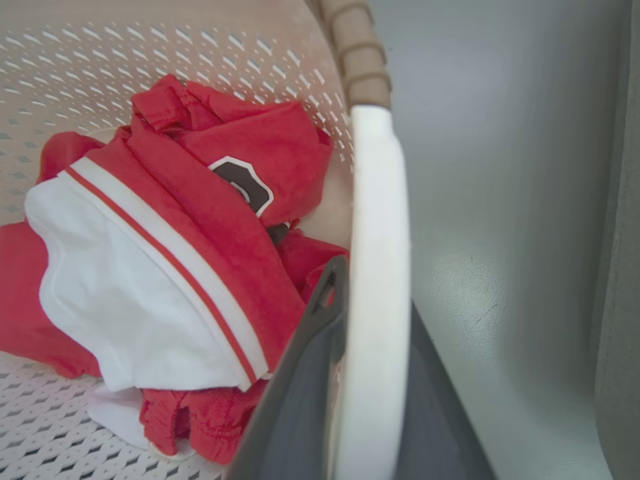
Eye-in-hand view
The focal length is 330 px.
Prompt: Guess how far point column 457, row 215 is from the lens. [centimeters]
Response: About 20.0 centimetres

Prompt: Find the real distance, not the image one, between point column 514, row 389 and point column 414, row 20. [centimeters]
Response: About 24.4 centimetres

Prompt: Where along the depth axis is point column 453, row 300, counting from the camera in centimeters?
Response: About 19.9 centimetres

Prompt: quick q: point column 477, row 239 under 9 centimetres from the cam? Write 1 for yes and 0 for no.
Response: 0

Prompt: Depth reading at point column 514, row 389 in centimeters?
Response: About 19.0 centimetres

